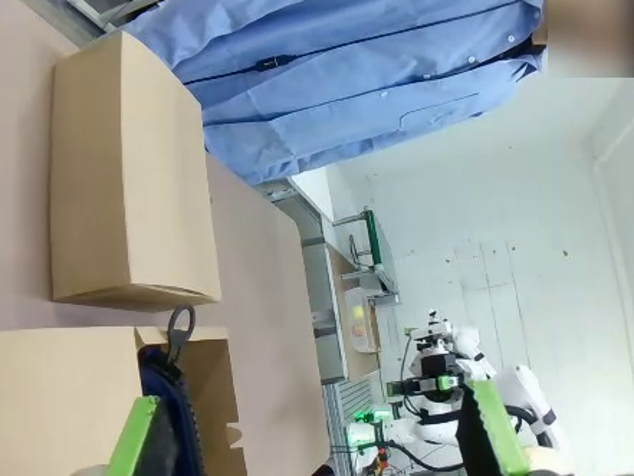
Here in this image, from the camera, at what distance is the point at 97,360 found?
338mm

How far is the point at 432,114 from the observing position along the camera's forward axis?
0.935m

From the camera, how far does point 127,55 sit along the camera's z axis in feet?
1.440

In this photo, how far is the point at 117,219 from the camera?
1.304ft

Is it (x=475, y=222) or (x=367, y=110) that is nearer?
(x=367, y=110)

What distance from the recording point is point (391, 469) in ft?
7.977

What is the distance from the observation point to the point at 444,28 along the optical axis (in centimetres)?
76.3

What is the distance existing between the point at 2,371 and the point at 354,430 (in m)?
2.022

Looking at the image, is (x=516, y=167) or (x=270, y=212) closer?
(x=270, y=212)

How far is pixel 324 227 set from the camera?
2134mm

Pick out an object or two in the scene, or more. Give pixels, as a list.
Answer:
- pouch (176, 458)

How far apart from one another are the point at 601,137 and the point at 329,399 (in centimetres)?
300.5

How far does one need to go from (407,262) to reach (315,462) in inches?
114.04

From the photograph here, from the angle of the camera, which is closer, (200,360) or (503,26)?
(200,360)

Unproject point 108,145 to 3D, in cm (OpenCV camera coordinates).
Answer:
(-17.6, -7.9, 41.3)

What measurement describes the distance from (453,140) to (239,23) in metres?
3.199

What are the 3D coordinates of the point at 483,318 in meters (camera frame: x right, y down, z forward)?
(1.213, 0.578, 3.632)

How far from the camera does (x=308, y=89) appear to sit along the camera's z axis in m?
0.842
